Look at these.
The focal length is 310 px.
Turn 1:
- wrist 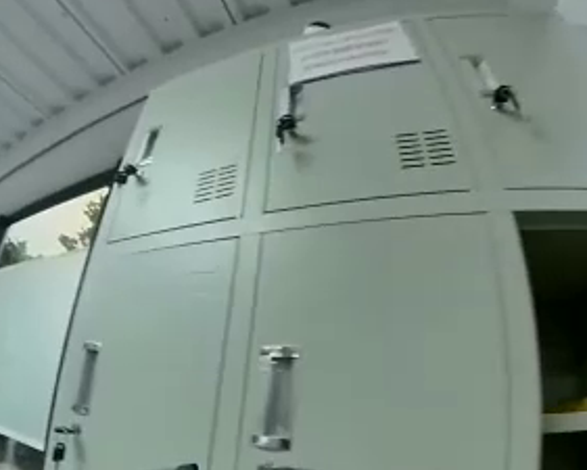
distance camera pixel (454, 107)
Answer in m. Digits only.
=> 0.441
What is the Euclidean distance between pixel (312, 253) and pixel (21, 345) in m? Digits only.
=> 2.300
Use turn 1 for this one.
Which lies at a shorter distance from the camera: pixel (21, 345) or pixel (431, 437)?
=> pixel (431, 437)
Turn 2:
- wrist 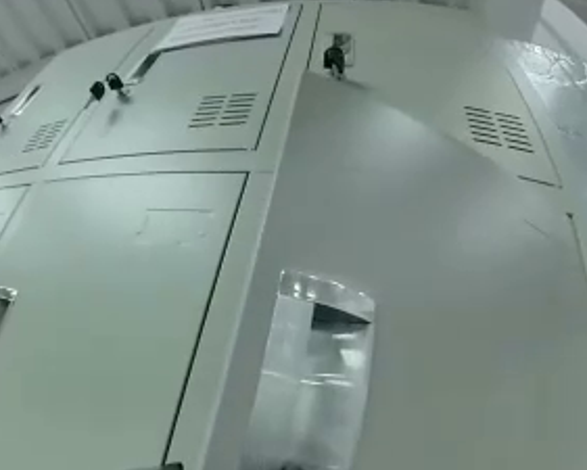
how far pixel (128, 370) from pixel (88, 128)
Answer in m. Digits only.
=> 0.360
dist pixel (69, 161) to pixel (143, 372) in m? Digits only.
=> 0.310
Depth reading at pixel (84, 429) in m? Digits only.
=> 0.163
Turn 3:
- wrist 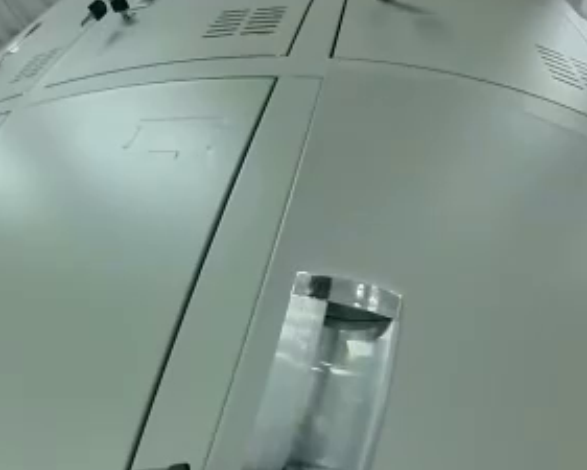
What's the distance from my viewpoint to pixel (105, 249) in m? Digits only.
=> 0.153
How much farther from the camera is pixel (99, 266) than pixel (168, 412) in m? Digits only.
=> 0.041
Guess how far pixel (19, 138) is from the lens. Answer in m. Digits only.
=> 0.235
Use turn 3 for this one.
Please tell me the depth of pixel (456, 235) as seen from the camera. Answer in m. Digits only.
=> 0.147
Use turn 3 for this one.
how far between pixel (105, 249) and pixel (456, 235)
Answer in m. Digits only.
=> 0.177
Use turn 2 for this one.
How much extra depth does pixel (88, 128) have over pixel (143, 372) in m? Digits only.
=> 0.198
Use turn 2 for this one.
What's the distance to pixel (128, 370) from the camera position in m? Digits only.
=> 0.190
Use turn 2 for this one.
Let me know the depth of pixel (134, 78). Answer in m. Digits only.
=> 0.453
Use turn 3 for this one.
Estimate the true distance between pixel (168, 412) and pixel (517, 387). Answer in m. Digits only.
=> 0.143
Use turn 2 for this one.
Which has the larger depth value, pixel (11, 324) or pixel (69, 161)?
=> pixel (69, 161)
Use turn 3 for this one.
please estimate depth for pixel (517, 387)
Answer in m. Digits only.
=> 0.109
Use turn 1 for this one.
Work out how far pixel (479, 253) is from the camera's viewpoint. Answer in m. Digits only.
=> 0.325
